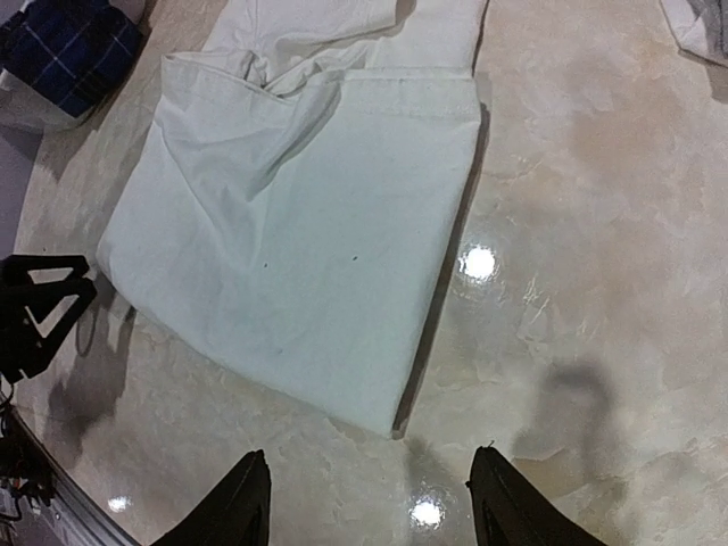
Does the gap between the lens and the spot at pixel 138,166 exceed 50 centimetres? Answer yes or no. No
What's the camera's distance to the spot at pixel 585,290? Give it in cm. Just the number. 16.8
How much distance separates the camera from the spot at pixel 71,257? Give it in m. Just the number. 0.280
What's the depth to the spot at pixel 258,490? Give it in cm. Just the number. 8.4
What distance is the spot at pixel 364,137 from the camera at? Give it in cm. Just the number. 21.2
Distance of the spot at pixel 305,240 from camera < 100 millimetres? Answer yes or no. No
